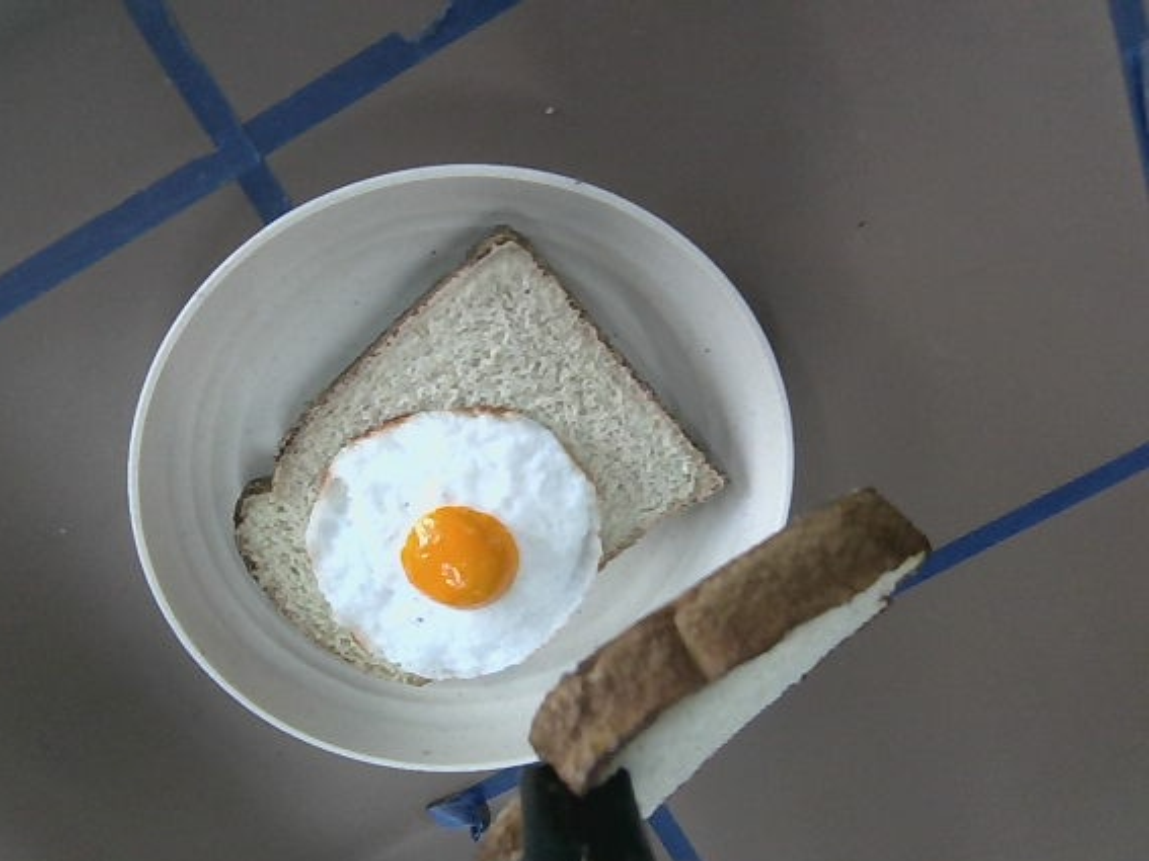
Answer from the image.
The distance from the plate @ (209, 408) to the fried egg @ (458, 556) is 3.3 inches.
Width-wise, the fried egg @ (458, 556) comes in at 3.5 inches.
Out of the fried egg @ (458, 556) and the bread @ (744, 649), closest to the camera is the bread.
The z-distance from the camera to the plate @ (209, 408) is 10.7 inches.
